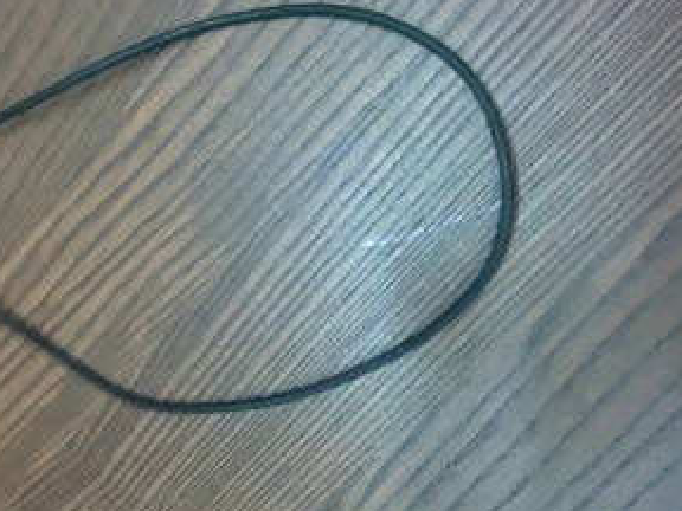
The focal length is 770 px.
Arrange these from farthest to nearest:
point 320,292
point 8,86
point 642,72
1. point 8,86
2. point 320,292
3. point 642,72

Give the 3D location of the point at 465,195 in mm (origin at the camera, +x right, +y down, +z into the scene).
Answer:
(42, -20, 270)

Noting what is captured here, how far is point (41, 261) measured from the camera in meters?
0.313

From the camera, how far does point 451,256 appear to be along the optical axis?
27.2 centimetres

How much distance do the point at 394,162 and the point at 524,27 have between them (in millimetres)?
60

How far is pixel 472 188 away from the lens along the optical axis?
0.269 meters

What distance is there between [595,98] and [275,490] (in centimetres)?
18.1

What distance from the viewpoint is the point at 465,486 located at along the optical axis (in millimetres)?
275

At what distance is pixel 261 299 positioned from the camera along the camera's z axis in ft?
0.951

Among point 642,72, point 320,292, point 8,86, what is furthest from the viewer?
point 8,86

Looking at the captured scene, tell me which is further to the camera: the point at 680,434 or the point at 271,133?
the point at 271,133

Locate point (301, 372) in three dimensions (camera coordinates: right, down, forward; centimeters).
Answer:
(-1.5, 4.4, 28.7)

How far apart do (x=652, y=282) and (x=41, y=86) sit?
24.1 centimetres

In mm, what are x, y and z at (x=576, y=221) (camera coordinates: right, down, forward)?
(77, -11, 261)

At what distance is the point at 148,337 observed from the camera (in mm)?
302

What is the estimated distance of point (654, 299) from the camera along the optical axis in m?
0.256

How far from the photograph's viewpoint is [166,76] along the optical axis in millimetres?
294

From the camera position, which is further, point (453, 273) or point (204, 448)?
point (204, 448)

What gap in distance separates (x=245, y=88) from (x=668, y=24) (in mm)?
142

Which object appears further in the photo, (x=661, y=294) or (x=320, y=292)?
(x=320, y=292)

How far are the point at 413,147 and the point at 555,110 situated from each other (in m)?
0.048

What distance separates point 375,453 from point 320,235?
0.083 m

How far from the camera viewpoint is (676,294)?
0.836 ft
